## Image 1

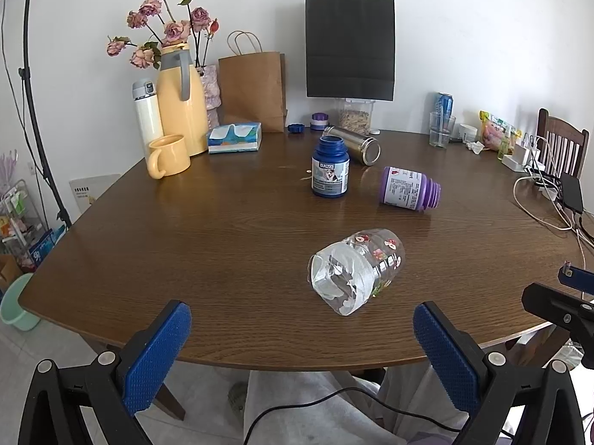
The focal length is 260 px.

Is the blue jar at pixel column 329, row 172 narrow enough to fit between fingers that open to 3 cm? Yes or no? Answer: No
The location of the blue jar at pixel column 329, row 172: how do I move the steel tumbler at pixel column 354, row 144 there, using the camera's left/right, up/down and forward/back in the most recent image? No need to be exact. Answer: Left 7 cm, down 9 cm, back 14 cm
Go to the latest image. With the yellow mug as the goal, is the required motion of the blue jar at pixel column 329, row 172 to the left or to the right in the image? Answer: Left
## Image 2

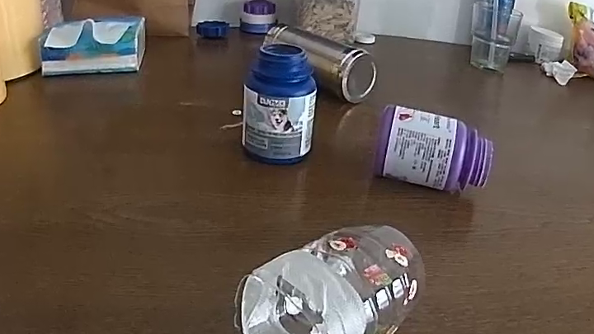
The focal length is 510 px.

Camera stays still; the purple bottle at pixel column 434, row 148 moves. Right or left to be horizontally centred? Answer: Left
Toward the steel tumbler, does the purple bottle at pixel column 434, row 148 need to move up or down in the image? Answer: Up
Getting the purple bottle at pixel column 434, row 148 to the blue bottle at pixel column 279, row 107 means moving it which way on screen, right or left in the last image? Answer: Left
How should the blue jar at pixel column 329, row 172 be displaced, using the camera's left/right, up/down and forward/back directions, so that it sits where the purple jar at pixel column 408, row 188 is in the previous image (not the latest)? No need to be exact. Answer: Right 12 cm, down 3 cm, back 3 cm
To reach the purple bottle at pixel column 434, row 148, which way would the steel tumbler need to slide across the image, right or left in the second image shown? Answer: Right
